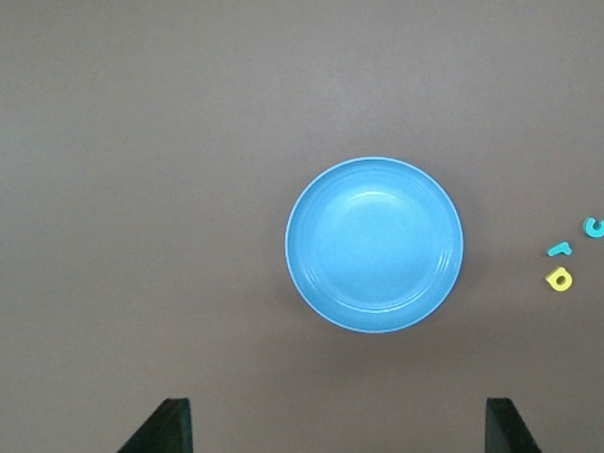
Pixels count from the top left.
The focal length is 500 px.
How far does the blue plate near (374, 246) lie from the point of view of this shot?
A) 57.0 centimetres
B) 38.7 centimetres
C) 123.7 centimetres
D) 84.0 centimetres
A
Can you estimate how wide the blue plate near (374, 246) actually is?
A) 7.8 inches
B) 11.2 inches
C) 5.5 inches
A
